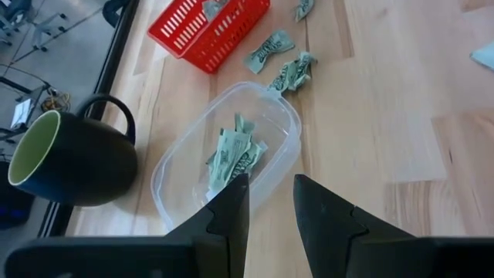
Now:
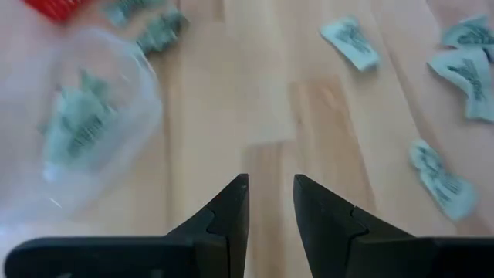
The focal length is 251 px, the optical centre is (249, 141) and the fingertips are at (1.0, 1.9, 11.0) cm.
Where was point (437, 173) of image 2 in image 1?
out of view
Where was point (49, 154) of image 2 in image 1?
[211, 181]
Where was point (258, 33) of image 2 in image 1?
[392, 66]
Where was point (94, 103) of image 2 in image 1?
[245, 142]
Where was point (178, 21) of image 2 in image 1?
[309, 62]
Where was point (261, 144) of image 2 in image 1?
[404, 182]
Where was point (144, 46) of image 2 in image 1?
[281, 88]
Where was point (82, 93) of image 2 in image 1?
[236, 133]
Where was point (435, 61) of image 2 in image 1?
out of view
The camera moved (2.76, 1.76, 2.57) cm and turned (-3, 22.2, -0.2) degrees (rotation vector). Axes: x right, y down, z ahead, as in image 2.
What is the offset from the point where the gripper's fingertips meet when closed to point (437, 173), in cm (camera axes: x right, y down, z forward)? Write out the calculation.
Same point in image 1: out of view, so can't triangulate
Depth by eye ≈ 16.5 cm
Right of the camera ≈ 12.6 cm
Down from the camera ≈ 2.1 cm
From the fingertips = (right, down, depth) − fingertips = (12.6, 2.1, 16.5) − (1.0, 1.9, 11.0) = (11.6, 0.2, 5.5) cm
If I closed now, would that point be between the fingertips? no
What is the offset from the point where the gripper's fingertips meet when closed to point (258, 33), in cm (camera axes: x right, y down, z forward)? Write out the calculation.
Same point in image 1: (392, 66)
Lens distortion: small
Corrected for the turn = (392, 66) rotated by (3, -22.2, 0.2) degrees = (283, 62)
Parallax in y = 62 − 33 = 29 px
Pixels from centre = 62 − 141 = -79 px
Depth = (focal length × move down − pixels from centre × move ahead) ÷ parallax = (251 × 1.76 − (-79) × 2.57) ÷ 29 = (441.76 − (-203.03)) ÷ 29 = 644.79 ÷ 29 = 22.2 cm
Right of the camera = (x − centre x) × depth ÷ focal length = (258 − 249) × 22.2 ÷ 251 = 0.8 cm
Down from the camera = (y − centre y) × depth ÷ focal length = (33 − 141) × 22.2 ÷ 251 = -9.6 cm
From the fingertips = (right, down, depth) − fingertips = (0.8, -9.6, 22.2) − (1.0, 1.9, 11.0) = (-0.2, -11.5, 11.2) cm
If I closed now, would that point be between the fingertips? no
